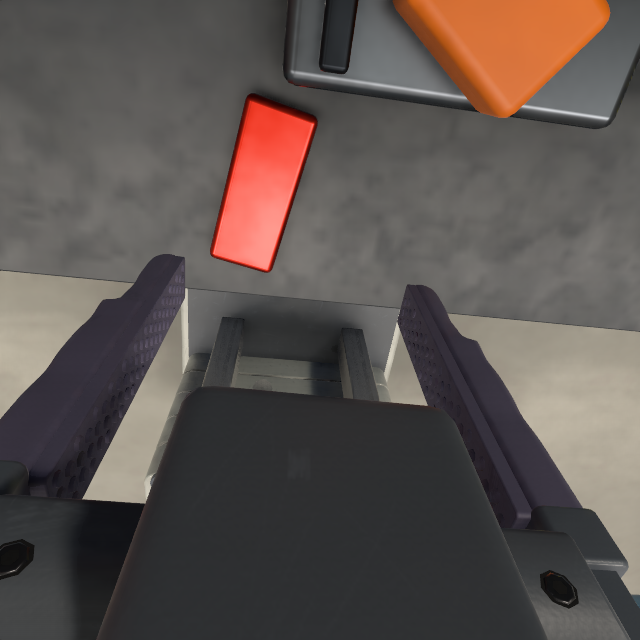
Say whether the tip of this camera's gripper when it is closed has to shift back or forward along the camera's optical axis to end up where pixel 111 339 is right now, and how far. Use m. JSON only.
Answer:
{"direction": "back", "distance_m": 0.060}

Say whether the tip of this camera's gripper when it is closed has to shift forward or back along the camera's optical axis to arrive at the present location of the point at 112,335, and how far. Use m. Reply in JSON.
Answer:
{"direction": "back", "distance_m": 0.059}

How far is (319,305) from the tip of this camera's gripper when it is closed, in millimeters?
937

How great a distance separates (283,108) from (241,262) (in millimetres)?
113

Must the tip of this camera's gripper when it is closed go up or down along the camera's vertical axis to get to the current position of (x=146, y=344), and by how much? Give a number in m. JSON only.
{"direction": "down", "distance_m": 0.018}

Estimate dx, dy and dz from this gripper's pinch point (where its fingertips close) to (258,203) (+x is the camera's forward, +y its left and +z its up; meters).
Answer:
(0.155, 0.035, 0.073)

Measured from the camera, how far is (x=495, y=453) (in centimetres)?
9.4

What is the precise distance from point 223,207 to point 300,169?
6.2cm

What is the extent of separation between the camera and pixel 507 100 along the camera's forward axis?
0.791 ft

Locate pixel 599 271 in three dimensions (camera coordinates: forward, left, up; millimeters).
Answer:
(378, -236, 41)

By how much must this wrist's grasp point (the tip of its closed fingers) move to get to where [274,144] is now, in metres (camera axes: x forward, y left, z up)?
(0.136, 0.022, 0.108)

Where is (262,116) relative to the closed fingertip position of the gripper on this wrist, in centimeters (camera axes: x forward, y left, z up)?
(12.7, 2.9, 12.3)

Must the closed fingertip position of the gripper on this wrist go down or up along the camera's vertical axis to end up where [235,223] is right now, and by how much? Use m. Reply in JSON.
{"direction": "up", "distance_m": 0.060}

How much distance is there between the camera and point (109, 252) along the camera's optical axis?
35.0cm

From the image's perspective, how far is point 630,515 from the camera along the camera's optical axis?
192.8 cm

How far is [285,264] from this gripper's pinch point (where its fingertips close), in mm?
198

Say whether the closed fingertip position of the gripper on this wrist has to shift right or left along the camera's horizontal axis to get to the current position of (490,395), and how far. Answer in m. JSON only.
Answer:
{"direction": "right", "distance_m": 0.051}

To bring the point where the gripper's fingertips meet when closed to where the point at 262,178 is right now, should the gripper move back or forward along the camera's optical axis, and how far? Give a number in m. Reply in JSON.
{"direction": "forward", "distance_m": 0.146}

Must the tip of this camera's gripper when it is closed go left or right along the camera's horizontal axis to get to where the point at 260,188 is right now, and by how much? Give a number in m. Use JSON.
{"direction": "left", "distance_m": 0.033}

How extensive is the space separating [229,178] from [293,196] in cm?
4.6
